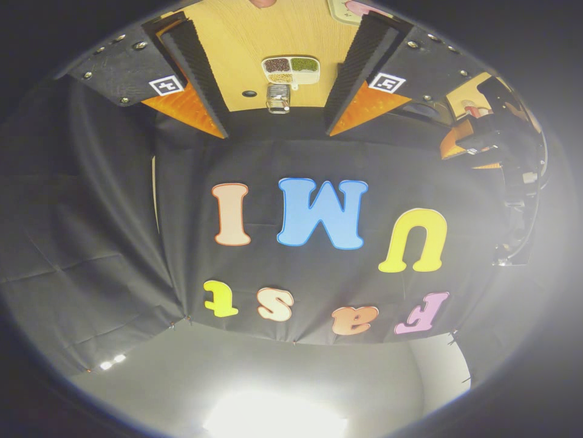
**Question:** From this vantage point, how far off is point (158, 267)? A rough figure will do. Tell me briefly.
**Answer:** Roughly 754 mm from the viewpoint.

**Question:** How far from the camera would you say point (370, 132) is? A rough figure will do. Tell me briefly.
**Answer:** 618 mm, roughly.

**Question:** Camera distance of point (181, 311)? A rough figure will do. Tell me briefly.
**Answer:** Looks like 866 mm.

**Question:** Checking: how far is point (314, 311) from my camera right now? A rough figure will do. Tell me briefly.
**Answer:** Depth: 764 mm.

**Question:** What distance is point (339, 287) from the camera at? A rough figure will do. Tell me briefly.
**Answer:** Somewhere near 730 mm.

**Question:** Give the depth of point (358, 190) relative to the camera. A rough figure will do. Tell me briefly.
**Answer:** Around 658 mm.

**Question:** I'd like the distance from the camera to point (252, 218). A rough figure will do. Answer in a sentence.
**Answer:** It's about 724 mm away.

